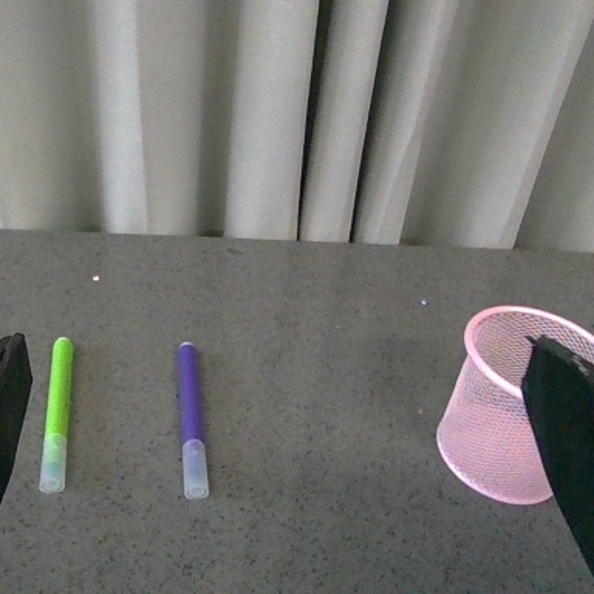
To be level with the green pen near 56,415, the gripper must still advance 23 centimetres.
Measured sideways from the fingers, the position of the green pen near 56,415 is 12 centimetres to the left.
